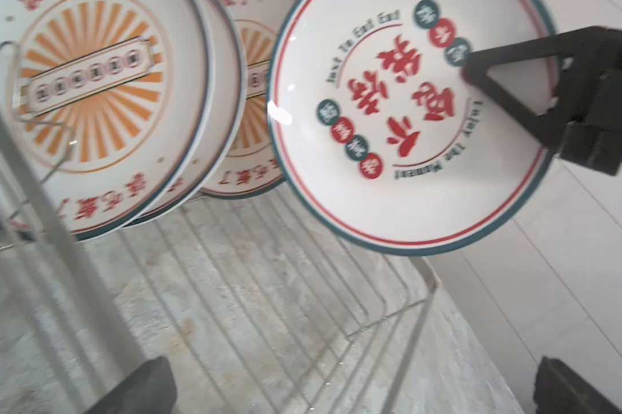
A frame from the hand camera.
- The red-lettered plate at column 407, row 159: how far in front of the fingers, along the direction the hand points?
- Approximately 18.1 cm.
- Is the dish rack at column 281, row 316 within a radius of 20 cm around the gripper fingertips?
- No.
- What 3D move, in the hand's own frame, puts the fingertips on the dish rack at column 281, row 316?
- The fingertips will meet the dish rack at column 281, row 316 after a gripper-frame move of 6.5 cm left, 20.6 cm down and 20.9 cm forward.
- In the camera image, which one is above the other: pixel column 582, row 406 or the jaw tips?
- In the camera image, the jaw tips are above pixel column 582, row 406.
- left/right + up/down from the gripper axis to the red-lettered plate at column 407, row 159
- Move the gripper 4.2 cm right and 3.4 cm down.
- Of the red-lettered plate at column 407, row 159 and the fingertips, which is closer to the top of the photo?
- The red-lettered plate at column 407, row 159 is closer to the top edge than the fingertips.
